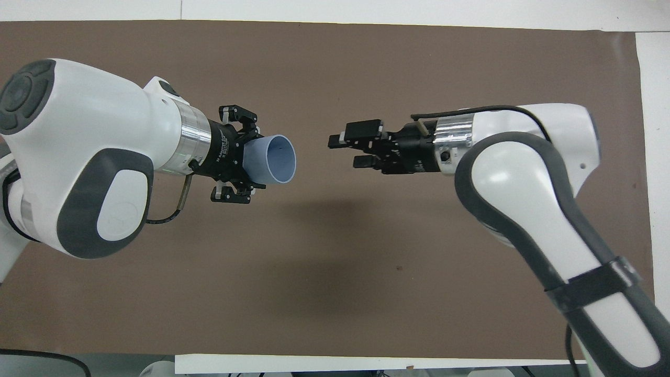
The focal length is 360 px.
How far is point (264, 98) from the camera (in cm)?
87.6
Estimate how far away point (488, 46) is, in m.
0.885
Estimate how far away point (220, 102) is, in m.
0.873
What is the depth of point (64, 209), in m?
0.301
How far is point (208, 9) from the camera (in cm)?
89.0
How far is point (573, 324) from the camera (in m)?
0.298
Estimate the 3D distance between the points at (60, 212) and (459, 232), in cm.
76.0
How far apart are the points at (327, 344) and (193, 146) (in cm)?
59.6
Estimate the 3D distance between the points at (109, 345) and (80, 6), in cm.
82.6
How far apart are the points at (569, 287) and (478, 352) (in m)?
0.609
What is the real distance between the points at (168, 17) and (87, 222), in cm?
76.1
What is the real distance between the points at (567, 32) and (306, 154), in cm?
71.5
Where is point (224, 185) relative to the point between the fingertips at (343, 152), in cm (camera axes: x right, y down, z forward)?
-17.3, 5.7, -9.9
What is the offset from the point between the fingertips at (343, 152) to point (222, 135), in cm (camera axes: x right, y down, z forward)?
-16.0, -0.6, -15.1
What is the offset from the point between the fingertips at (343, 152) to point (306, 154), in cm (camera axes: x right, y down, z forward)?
-8.2, -2.0, 25.0
